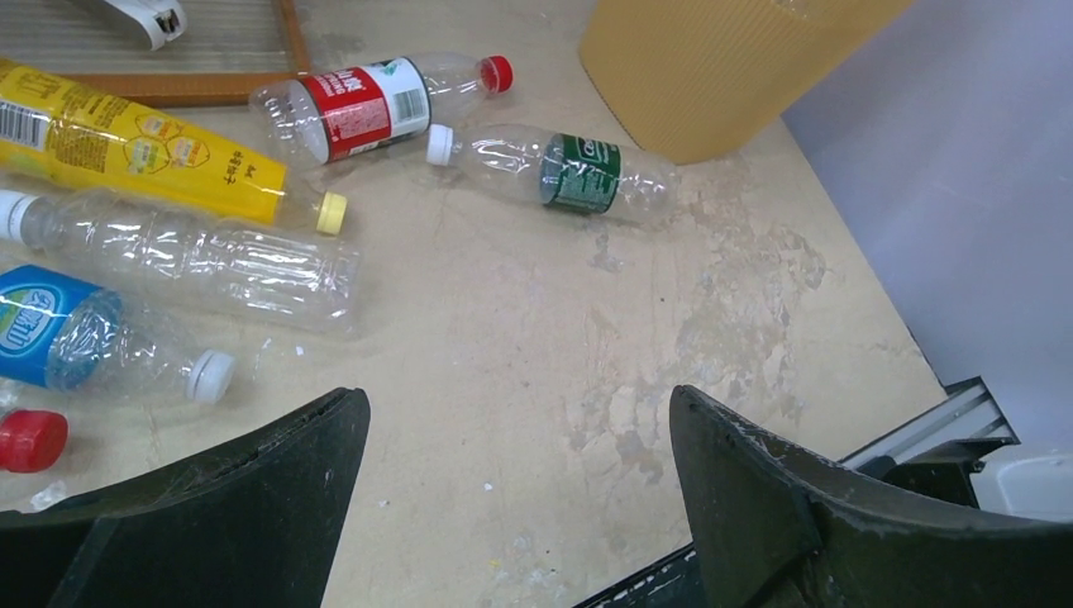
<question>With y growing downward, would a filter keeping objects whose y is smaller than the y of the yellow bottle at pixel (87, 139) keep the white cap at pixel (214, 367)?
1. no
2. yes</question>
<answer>1</answer>
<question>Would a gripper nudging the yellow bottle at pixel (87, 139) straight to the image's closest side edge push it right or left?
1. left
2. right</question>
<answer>1</answer>
